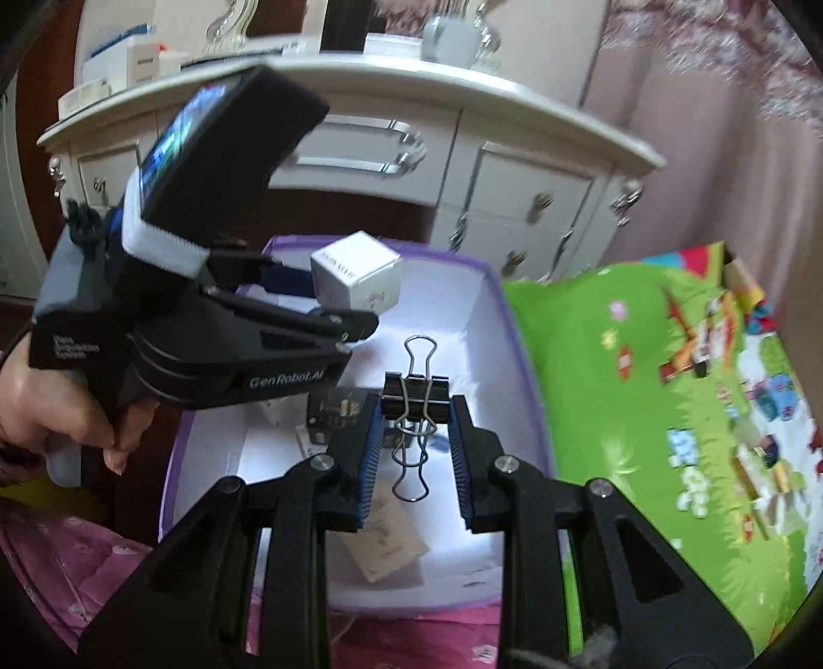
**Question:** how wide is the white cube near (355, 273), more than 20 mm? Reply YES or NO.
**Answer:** YES

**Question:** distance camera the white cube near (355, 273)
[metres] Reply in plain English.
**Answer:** The white cube near (355, 273) appears at a camera distance of 0.174 m.

